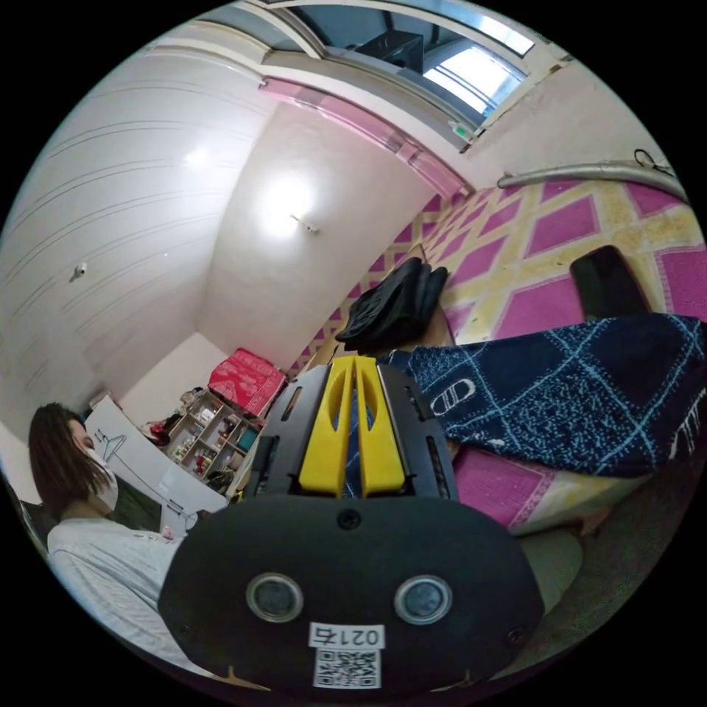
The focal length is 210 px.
The spot at pixel 280,264 — depth in meters? Roughly is fine.
2.2 meters
Estimate the camera's range to the spot at pixel 244,392. Use meters. Roughly is fine.
2.7 meters
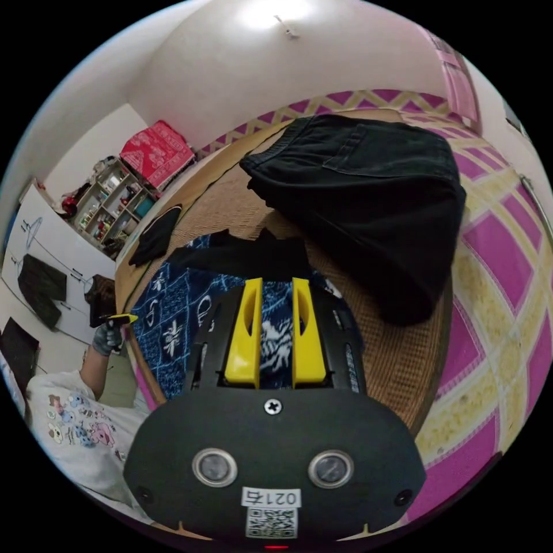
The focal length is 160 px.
The spot at pixel 151,226 — depth in meters? Roughly is fine.
0.7 meters
Estimate the camera's range to the spot at pixel 231,260. Use meters. Roughly is fine.
0.3 meters
